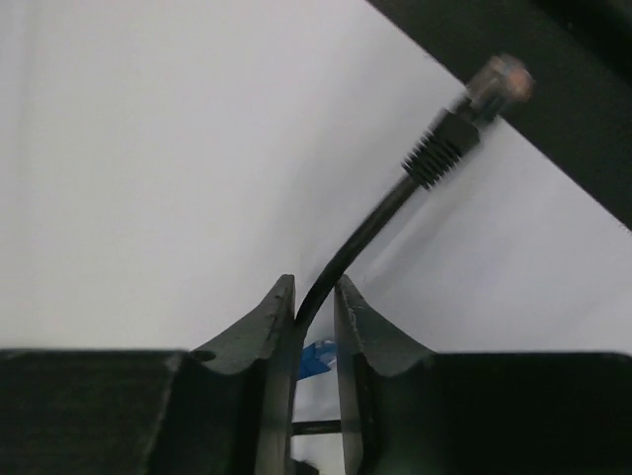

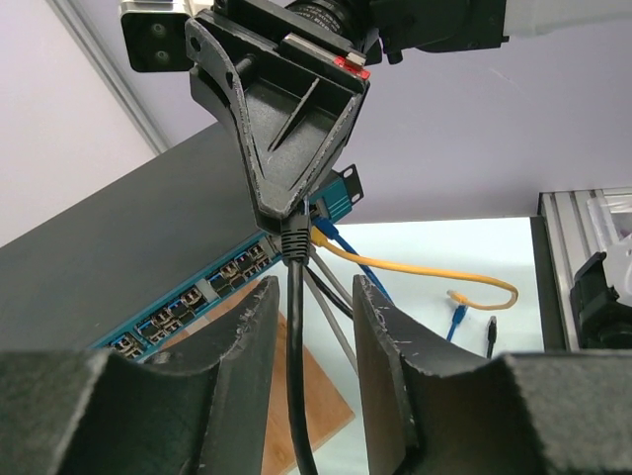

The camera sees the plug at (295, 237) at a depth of 17.2 centimetres.
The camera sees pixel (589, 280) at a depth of 39.7 centimetres.
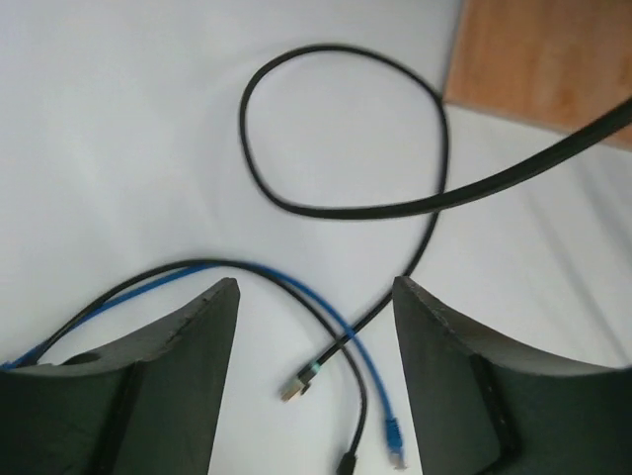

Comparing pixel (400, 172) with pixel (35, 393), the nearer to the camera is pixel (35, 393).
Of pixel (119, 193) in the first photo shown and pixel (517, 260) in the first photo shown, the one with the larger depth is pixel (119, 193) in the first photo shown.
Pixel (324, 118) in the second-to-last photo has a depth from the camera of 21.0 centimetres.
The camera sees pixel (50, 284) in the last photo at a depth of 33.1 centimetres.
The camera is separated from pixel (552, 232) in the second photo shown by 61.6 centimetres.
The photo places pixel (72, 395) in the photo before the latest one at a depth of 3.3 centimetres.
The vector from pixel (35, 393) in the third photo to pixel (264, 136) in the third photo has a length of 32.6 centimetres.
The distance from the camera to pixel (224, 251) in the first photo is 17.7 centimetres.
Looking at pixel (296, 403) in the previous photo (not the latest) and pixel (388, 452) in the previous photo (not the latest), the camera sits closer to pixel (388, 452) in the previous photo (not the latest).
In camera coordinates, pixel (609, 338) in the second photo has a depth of 36.1 centimetres.
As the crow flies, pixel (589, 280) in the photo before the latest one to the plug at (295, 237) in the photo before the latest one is 37.2 centimetres.
